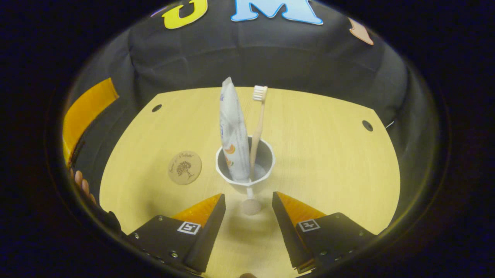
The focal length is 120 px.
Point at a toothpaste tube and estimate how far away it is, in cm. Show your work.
Position in the image: (232, 126)
Endpoints: (220, 132), (245, 128)
Apparent size = sqrt((245 - 220)^2 + (132 - 128)^2) = 25 px
Real size ≈ 2.9 cm
Distance = focal length * real size / apparent size = 120 * 2.9 / 25 = 13.9 cm
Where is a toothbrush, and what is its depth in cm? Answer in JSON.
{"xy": [260, 90], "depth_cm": 13.1}
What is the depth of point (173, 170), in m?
0.254
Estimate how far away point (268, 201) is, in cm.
20.3
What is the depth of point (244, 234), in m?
0.164
